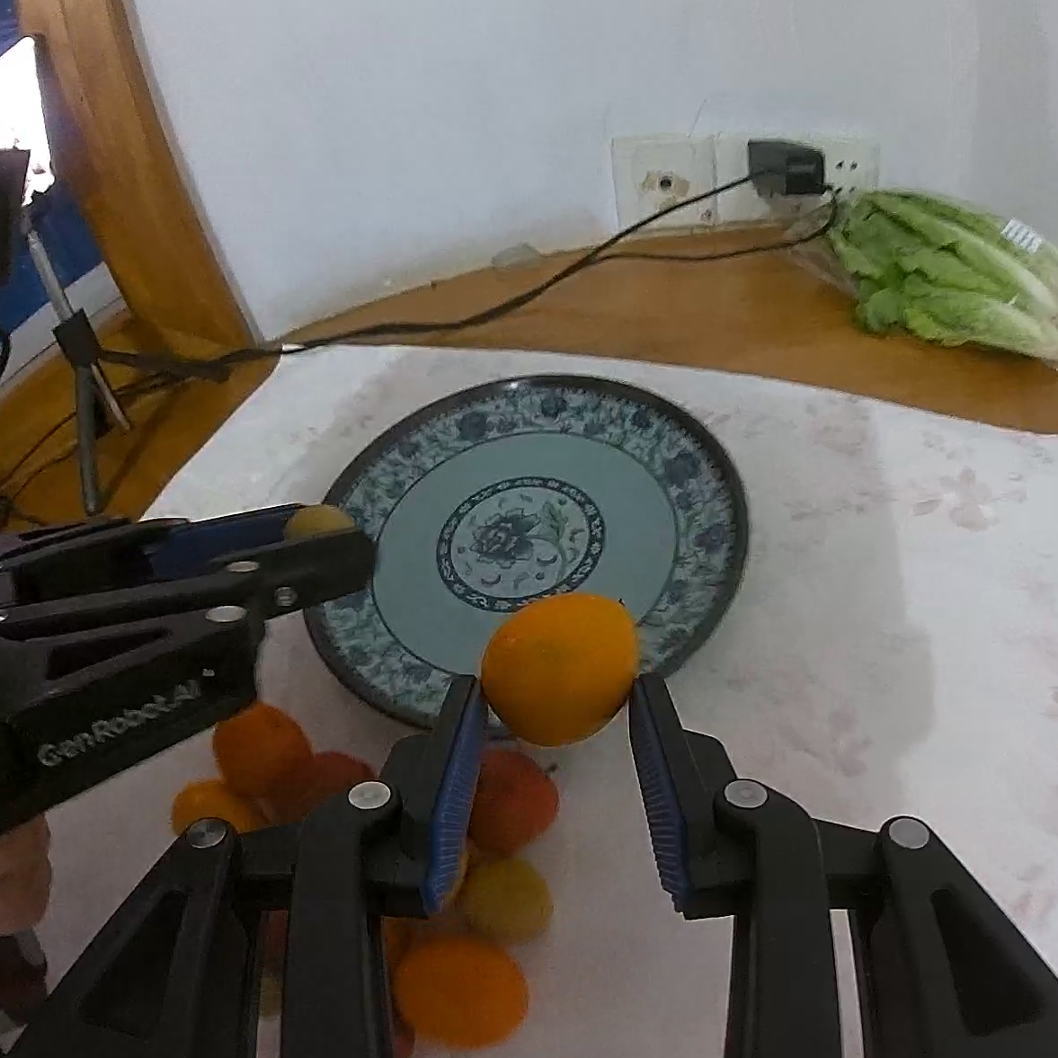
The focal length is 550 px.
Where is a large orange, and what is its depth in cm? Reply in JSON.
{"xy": [562, 664], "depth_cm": 10.5}
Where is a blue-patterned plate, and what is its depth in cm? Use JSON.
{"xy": [507, 493], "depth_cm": 23.5}
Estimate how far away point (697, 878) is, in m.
0.061
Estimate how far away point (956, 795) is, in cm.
13.2
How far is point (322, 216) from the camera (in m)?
0.353
